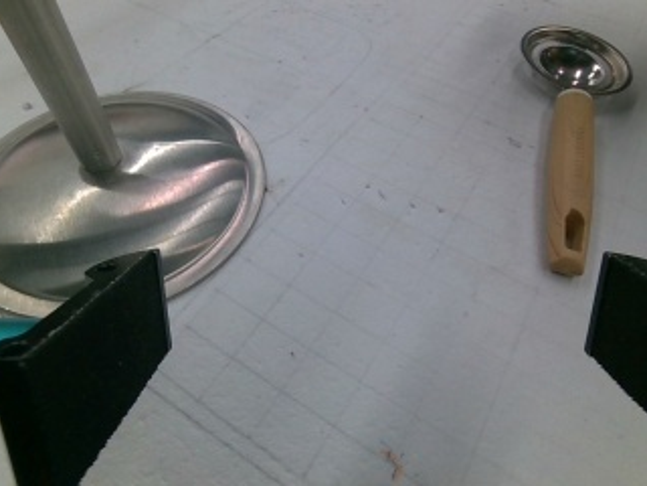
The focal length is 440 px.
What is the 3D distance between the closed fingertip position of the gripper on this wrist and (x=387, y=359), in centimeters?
7.5

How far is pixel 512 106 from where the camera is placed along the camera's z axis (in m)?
0.27

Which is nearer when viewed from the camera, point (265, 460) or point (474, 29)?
point (265, 460)

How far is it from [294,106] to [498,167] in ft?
0.41

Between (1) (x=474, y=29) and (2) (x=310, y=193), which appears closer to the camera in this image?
(2) (x=310, y=193)

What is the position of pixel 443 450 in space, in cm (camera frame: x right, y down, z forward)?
(4.3, 7.5, 15.6)

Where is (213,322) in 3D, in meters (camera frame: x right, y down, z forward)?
(-0.046, 0.033, 0.183)

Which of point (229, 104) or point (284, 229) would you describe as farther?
point (229, 104)

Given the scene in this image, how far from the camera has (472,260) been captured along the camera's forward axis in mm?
204

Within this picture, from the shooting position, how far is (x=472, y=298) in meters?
0.19

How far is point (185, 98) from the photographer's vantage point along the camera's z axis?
259mm

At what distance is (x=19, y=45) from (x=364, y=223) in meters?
0.15

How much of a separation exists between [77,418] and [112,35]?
308 millimetres

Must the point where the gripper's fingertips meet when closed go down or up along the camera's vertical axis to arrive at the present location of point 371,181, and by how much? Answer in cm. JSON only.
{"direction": "up", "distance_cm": 4.0}

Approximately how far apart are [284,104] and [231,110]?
0.103 feet

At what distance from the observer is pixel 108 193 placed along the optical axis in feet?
0.70

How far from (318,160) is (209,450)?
14.9cm

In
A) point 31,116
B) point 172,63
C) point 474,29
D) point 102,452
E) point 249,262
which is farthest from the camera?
point 474,29

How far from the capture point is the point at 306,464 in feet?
0.50

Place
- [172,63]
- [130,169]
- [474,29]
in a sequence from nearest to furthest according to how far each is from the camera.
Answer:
[130,169] → [172,63] → [474,29]

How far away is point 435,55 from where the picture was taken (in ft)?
0.99

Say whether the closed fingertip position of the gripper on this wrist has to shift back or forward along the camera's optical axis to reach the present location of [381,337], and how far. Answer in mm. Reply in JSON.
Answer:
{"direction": "forward", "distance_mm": 68}

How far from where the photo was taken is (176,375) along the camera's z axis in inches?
6.68

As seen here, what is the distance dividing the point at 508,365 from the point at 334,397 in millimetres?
72

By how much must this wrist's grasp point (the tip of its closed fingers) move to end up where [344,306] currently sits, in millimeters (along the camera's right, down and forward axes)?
(-3, 20, 75)

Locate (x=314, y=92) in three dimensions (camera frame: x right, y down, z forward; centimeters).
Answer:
(-0.6, -9.4, 27.3)

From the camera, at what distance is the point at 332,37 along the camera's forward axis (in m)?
0.31
